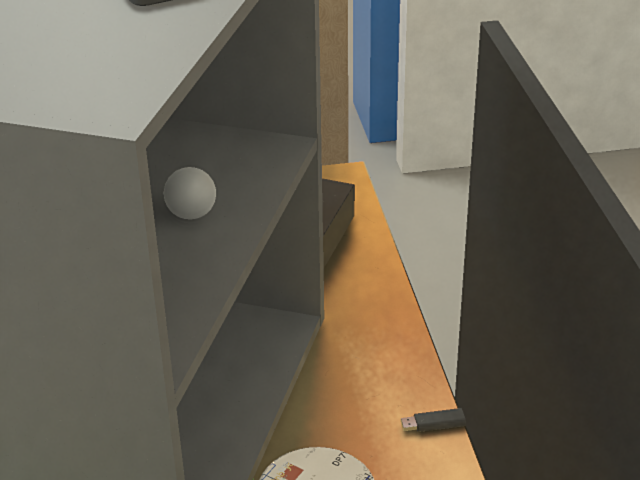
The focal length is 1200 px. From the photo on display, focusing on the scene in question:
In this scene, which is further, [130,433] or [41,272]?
[130,433]

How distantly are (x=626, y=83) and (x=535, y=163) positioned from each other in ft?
4.370

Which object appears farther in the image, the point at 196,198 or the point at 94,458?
the point at 196,198

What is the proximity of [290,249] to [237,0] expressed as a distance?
35.6 centimetres

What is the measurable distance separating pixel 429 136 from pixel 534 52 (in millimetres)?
263

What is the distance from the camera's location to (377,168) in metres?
2.484

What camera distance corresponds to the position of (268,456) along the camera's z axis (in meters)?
1.008

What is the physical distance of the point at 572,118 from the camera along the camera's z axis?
245.5 cm

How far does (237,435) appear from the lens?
1.012 metres

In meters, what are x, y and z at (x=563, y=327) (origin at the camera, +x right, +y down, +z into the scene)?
(0.233, 0.084, 1.155)

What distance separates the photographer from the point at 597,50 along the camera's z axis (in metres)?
2.371

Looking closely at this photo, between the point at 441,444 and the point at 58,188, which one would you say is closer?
the point at 58,188

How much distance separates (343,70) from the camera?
4.849ft

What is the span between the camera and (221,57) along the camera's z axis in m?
1.002

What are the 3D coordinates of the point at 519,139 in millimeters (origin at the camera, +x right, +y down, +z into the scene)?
(203, -102, 1225)

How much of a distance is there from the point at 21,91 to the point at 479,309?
0.867 m

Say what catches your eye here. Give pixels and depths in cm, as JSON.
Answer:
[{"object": "ball", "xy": [189, 193], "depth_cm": 90.0}]

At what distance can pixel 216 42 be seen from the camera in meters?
0.745
